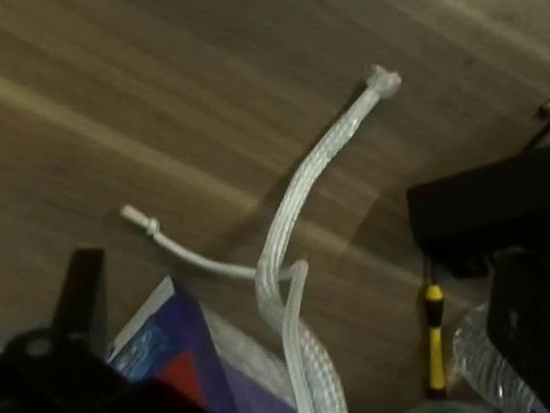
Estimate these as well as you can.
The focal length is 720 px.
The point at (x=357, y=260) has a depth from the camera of 502 mm.
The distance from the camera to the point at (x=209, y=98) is 450 mm.
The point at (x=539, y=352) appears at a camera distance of 151 mm.
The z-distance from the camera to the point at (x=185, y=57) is 440 mm.
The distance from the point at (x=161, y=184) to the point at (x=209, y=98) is 63 mm.
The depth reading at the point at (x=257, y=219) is 478 mm.
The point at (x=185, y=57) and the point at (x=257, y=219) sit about 116 mm from each other.
